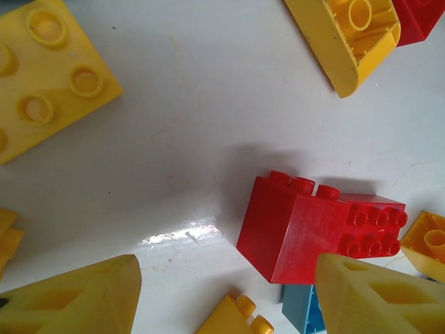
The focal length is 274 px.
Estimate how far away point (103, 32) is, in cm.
9.8
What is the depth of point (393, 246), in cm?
15.2
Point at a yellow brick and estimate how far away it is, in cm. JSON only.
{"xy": [49, 76], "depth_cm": 7.8}
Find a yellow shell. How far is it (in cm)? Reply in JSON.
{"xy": [347, 34], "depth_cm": 11.7}
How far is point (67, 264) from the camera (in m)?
0.107
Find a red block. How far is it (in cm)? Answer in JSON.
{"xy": [313, 230], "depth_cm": 11.2}
